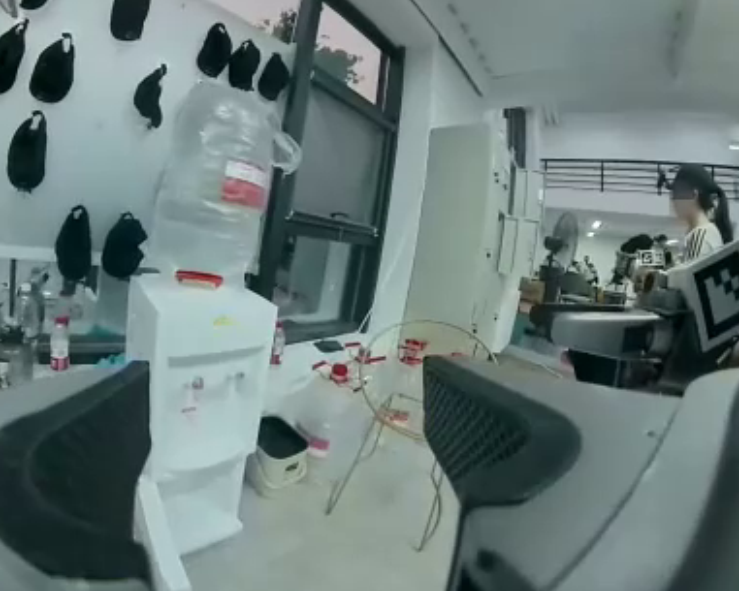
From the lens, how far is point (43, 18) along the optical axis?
28.7 centimetres

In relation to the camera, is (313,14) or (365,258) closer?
(313,14)

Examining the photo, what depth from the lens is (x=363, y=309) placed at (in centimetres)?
216.0

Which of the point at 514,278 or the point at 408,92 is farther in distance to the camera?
the point at 514,278

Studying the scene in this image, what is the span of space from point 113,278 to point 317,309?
129.7cm

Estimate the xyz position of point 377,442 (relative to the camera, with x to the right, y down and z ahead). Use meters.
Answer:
(0.061, 0.741, 1.499)

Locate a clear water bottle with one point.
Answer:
(218, 177)

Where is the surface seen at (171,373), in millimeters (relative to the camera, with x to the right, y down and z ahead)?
(-387, 180, 519)

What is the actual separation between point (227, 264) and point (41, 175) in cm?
80.6

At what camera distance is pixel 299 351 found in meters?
1.615

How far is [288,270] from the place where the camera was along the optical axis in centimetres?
165.6

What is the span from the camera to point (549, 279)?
11.549ft

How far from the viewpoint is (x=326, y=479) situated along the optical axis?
120.5 centimetres

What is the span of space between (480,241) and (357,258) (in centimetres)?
86.0

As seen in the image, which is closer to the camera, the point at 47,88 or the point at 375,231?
the point at 47,88

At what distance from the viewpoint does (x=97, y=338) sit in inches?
35.06

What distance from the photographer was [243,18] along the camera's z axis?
898mm

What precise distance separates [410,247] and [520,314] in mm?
1906
